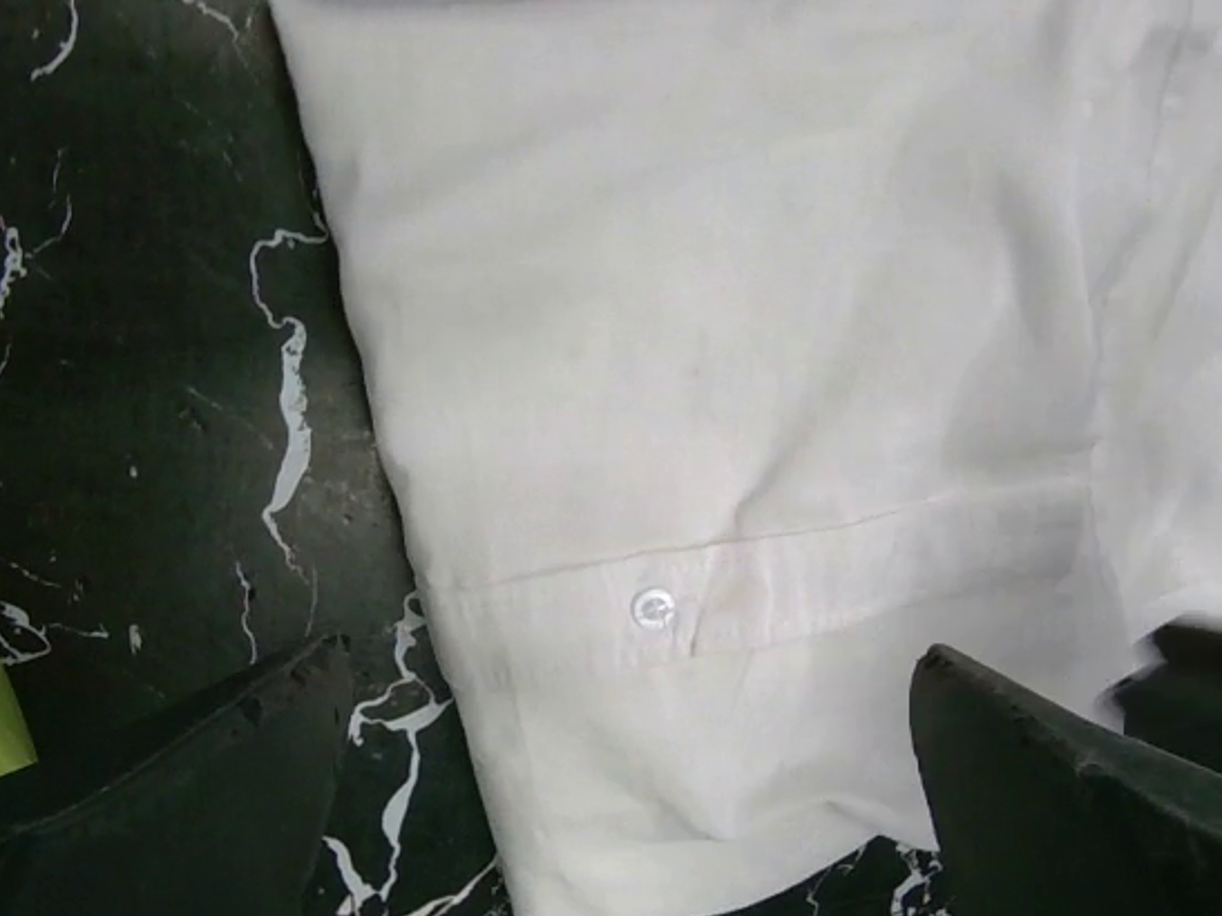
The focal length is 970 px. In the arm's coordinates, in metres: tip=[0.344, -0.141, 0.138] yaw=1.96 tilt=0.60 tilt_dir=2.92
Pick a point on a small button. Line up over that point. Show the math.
Small button: pixel (655, 604)
Where the gripper would land: (470, 454)
Gap right in the image ≈ 0.048 m
Gap up in the image ≈ -0.047 m
Image right, in the arm's axes = (cos(yaw), sin(yaw)) = (cos(1.96), sin(1.96)) = (-0.379, 0.925)
Image up, in the arm's axes = (-sin(yaw), cos(yaw)) = (-0.925, -0.379)
Move = gap right × image right + gap up × image up = 0.048 × (-0.379, 0.925) + (-0.047) × (-0.925, -0.379) = (0.025, 0.062) m
New position = tip + move = (0.344, -0.141) + (0.025, 0.062) = (0.369, -0.079) m
Length of the move = √(0.025² + 0.062²) = 0.067 m
Already lined up (within 0.02 m)? 0.067 ≥ 0.02, so no
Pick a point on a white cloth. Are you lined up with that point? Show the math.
White cloth: pixel (977, 325)
Where the gripper would land: (470, 454)
Gap right in the image ≈ 0.149 m
Gap up in the image ≈ 0.025 m
Image right, in the arm's axes = (cos(yaw), sin(yaw)) = (cos(1.96), sin(1.96)) = (-0.379, 0.925)
Image up, in the arm's axes = (-sin(yaw), cos(yaw)) = (-0.925, -0.379)
Move = gap right × image right + gap up × image up = 0.149 × (-0.379, 0.925) + 0.025 × (-0.925, -0.379) = (-0.080, 0.128) m
New position = tip + move = (0.344, -0.141) + (-0.080, 0.128) = (0.264, -0.013) m
Length of the move = √((-0.080)² + 0.128²) = 0.151 m
Lined up (within 0.02 m)? 0.151 ≥ 0.02, so no
